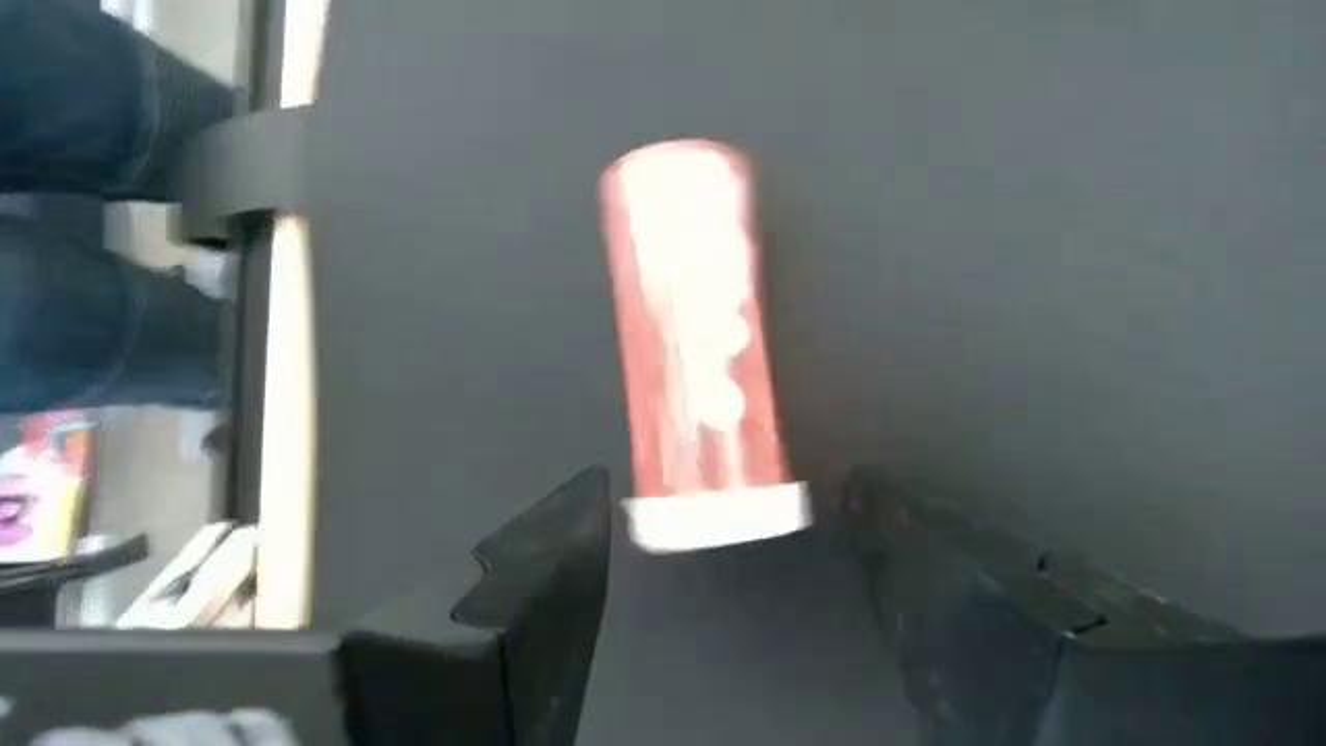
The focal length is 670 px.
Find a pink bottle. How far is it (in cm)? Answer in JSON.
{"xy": [690, 330], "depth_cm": 10.9}
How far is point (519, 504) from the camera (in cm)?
14.5
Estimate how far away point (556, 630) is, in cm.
7.2
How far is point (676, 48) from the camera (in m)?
0.137
